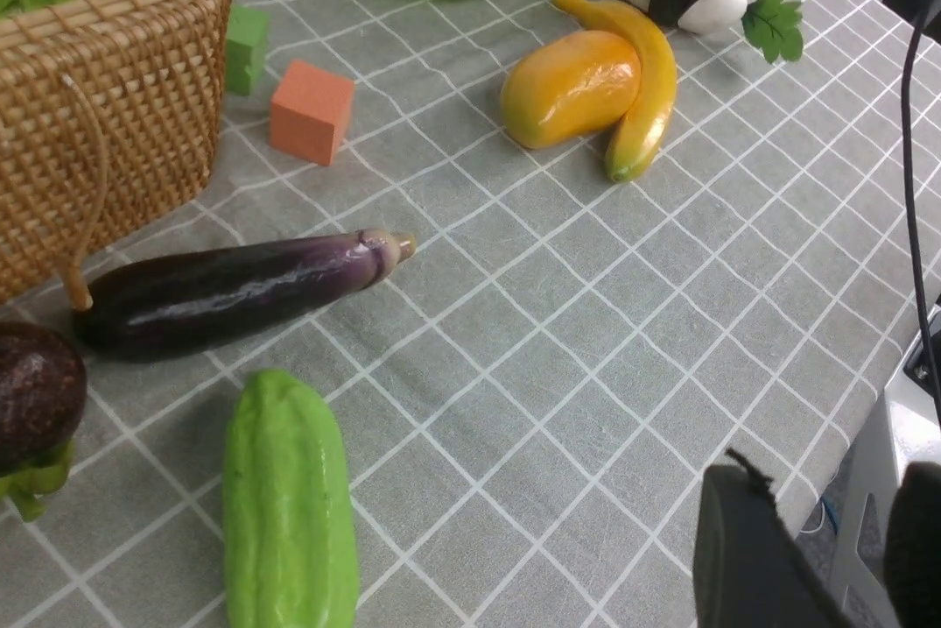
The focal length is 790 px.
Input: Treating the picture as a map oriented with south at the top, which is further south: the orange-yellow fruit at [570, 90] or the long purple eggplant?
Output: the orange-yellow fruit
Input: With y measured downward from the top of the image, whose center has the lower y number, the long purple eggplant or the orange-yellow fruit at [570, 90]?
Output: the orange-yellow fruit
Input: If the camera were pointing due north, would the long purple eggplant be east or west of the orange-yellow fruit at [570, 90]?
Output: west
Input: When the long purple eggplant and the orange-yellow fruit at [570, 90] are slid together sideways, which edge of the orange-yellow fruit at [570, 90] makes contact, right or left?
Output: left
